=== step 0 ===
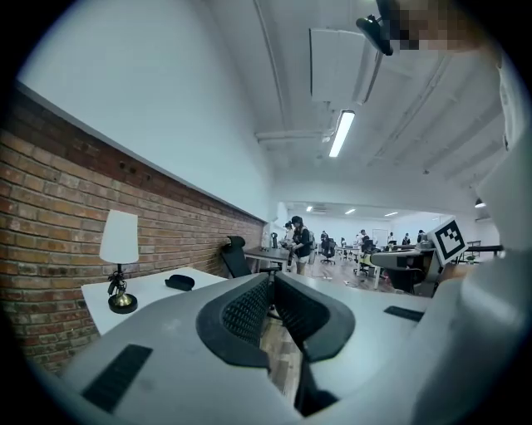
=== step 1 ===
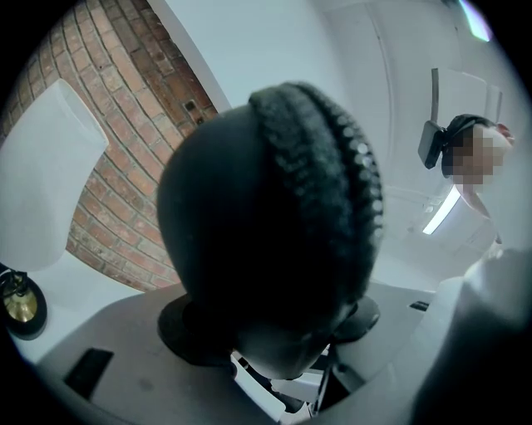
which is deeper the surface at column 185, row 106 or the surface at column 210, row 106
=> surface at column 210, row 106
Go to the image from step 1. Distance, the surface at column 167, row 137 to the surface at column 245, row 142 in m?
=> 0.46
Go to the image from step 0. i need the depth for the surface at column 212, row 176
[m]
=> 1.09
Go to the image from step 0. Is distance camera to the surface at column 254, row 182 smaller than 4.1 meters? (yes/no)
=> yes
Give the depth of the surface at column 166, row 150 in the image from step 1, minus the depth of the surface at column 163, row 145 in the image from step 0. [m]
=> -0.26
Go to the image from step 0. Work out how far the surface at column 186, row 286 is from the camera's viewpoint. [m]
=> 0.55
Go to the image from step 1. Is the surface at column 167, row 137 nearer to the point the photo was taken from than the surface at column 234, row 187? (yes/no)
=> no
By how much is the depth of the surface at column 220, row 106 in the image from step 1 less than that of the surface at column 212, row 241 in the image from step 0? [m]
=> 1.02
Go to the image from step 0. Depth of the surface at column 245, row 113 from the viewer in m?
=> 1.60
